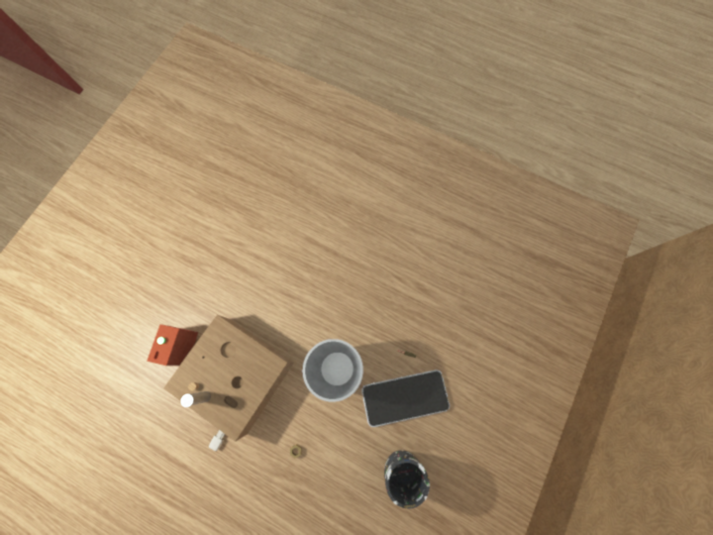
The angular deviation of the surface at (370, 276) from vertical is 90°.
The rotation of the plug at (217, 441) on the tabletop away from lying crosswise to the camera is 63°.
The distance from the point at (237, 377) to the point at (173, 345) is 12.4 centimetres.
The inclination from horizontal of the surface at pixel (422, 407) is 0°.
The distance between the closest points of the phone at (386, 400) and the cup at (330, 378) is 2.4 centimetres.
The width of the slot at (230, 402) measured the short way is 1.3 centimetres.
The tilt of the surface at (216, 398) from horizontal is 1°.
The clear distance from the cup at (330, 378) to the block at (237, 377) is 3.8 centimetres.
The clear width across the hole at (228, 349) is 2.8 centimetres.
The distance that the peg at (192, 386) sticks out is 1.2 centimetres.
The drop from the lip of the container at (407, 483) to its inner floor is 8.2 centimetres.
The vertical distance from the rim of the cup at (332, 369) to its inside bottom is 10.5 centimetres.
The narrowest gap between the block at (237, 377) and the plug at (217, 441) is 1.4 centimetres.
